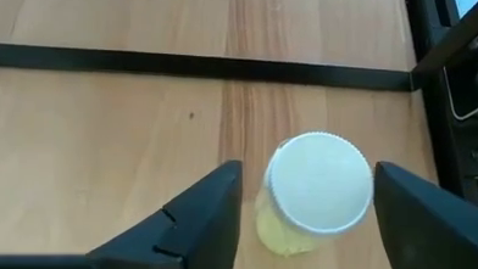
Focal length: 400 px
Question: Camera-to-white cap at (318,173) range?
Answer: about 10 cm

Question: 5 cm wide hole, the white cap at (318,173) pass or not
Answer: yes

